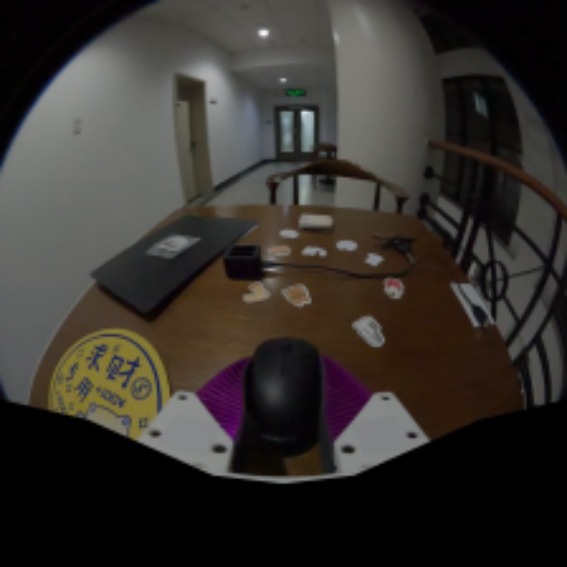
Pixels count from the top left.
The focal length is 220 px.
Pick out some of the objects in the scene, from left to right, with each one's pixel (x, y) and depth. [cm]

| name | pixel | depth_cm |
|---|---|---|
| black laptop | [158, 267] | 32.5 |
| paper sticker | [170, 246] | 37.9 |
| black charging dock | [241, 261] | 30.3 |
| paper sticker | [256, 294] | 28.8 |
| paper sticker | [297, 294] | 28.6 |
| wooden chair | [342, 168] | 107.0 |
| paper sticker | [368, 327] | 23.7 |
| paper sticker | [373, 259] | 35.3 |
| paper sticker | [393, 287] | 29.2 |

